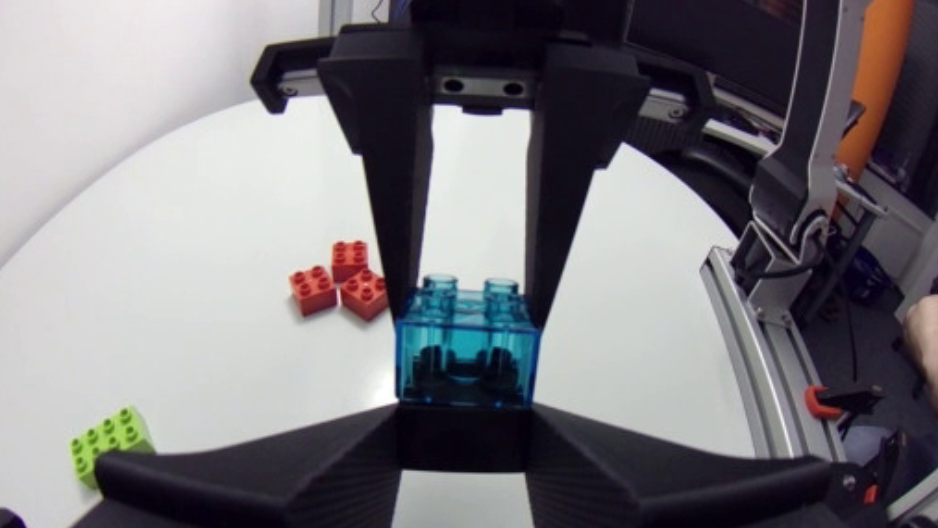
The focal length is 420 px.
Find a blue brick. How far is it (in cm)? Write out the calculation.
Position in the image: (469, 347)
Opposite edges: (396, 338), (540, 345)
Apparent span = √((540 − 396)² + (345 − 338)²) = 144 px
Actual span ≈ 3.3 cm
Distance = focal length × actual span / apparent span = 420 × 3.3 / 144 = 9.6 cm
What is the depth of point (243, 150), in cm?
53.5
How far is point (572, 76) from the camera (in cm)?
10.0
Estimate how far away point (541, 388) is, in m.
0.30
